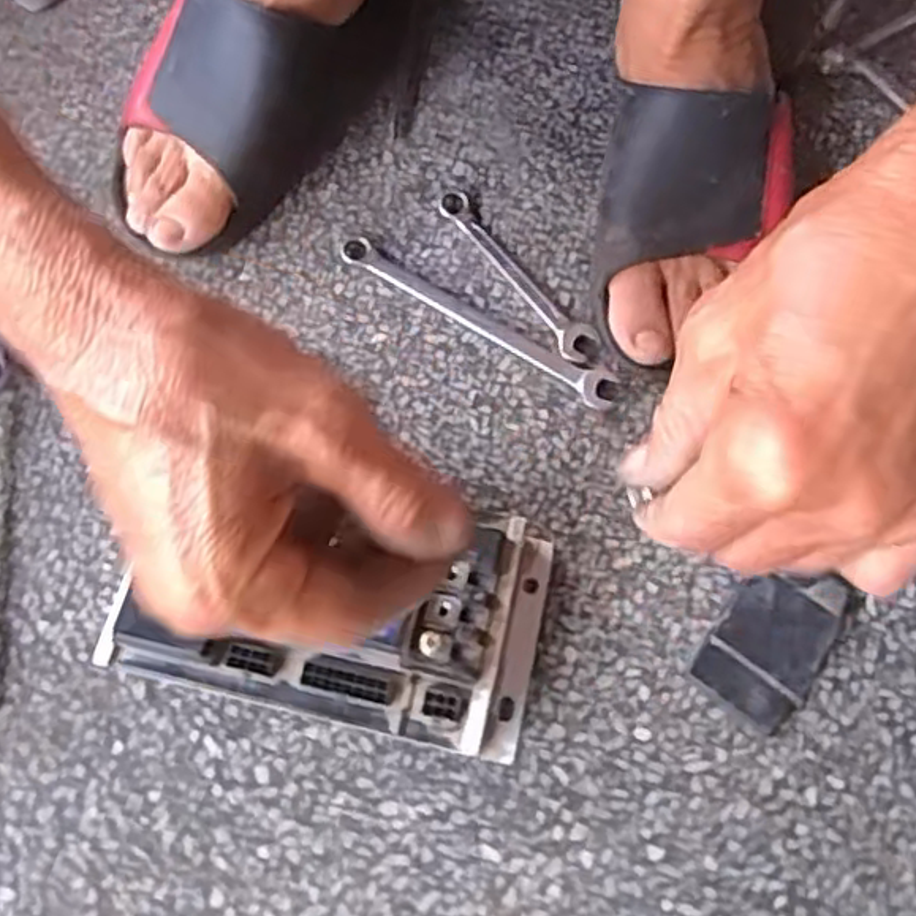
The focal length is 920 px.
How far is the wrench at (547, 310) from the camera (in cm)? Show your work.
Opposite edges: (440, 196), (598, 363)
True span across the line of sight ~ 11.5 cm
Span in the image = sqrt((598 - 440)**2 + (363 - 196)**2) = 230 px
Depth = focal length * true span / span in the image = 920 * 11.5 / 230 = 46.0 cm
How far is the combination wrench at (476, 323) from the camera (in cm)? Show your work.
Opposite edges: (340, 248), (614, 398)
True span across the line of sight ~ 15.2 cm
Span in the image = sqrt((614 - 340)**2 + (398 - 248)**2) = 312 px
Depth = focal length * true span / span in the image = 920 * 15.2 / 312 = 44.8 cm
